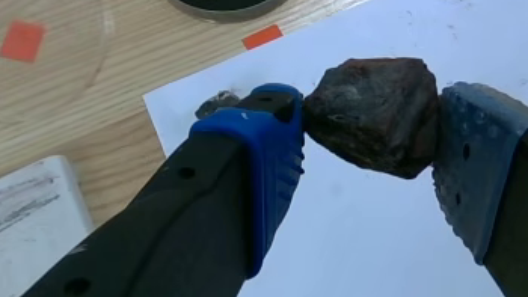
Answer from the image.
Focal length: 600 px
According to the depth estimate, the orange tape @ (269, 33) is 0.306 meters from the camera.
